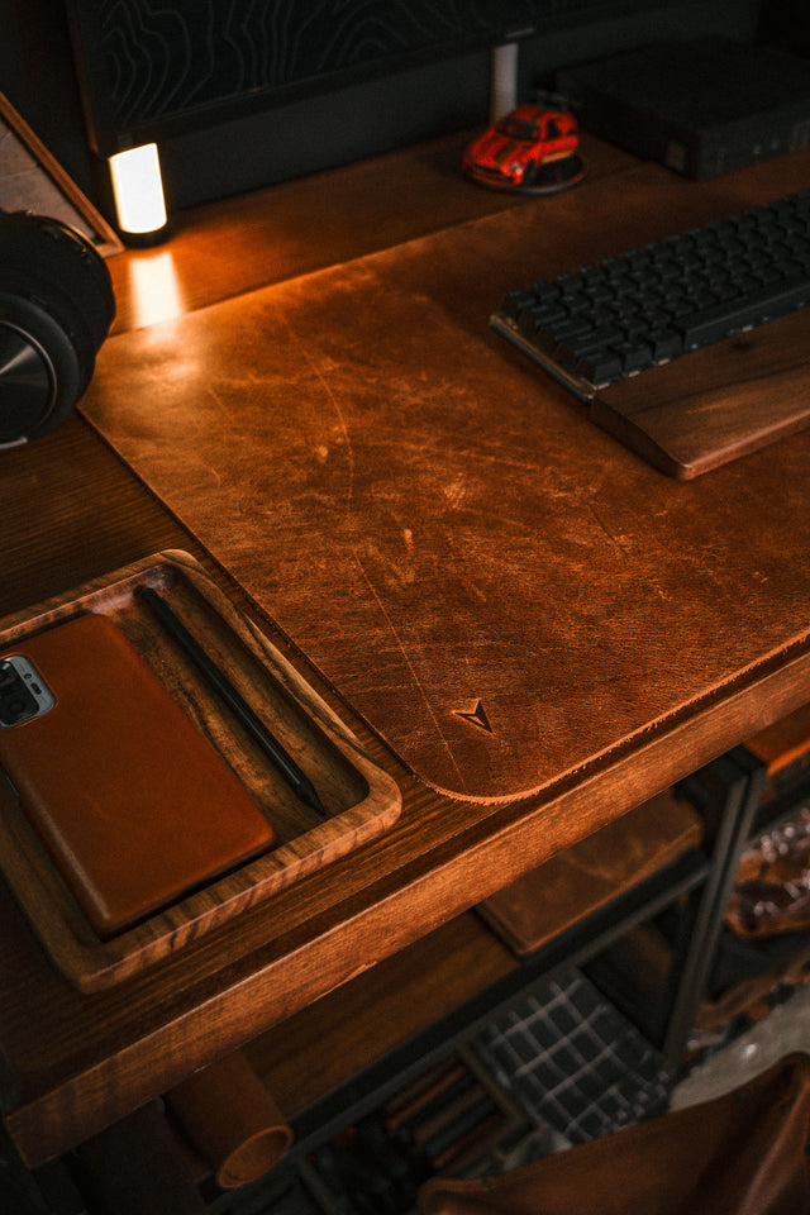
distance camera the red toy car
Options: 58.6in | 39.5in
58.6in
Camera-to-glowing lamp range?
Options: 106.3in | 200.5in | 56.4in | 29.9in
56.4in
which is nearer, the surface at (95, 829) or the surface at (637, 328)
Options: the surface at (95, 829) | the surface at (637, 328)
the surface at (95, 829)
What's the z-distance of the surface at (723, 613) from the camera?
Options: 134.1in | 234.6in | 76.7in | 43.9in
43.9in
